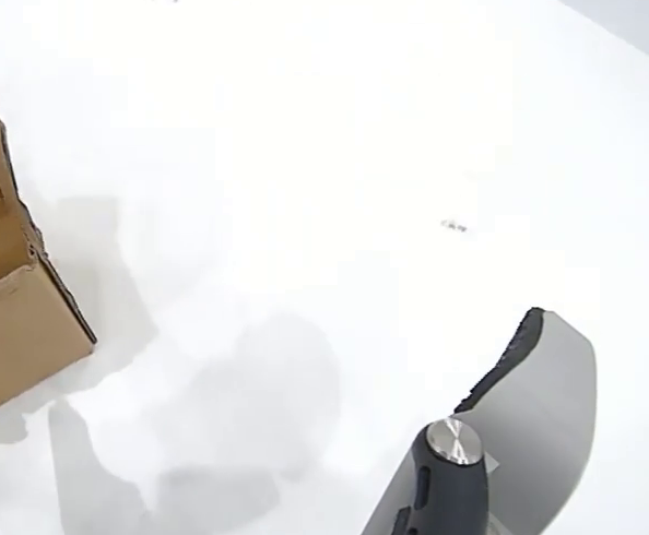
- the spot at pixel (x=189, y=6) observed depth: 24.9 centimeters
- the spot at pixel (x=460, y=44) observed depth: 27.2 centimeters
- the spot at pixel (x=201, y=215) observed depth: 21.0 centimeters
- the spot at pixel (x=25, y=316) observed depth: 13.4 centimeters
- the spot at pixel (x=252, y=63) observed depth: 24.3 centimeters
